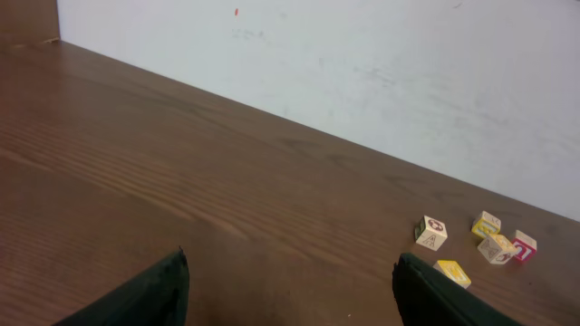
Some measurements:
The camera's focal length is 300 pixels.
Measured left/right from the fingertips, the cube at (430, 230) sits eighteen centimetres to the right.
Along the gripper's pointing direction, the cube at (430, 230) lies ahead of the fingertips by twenty-four centimetres.
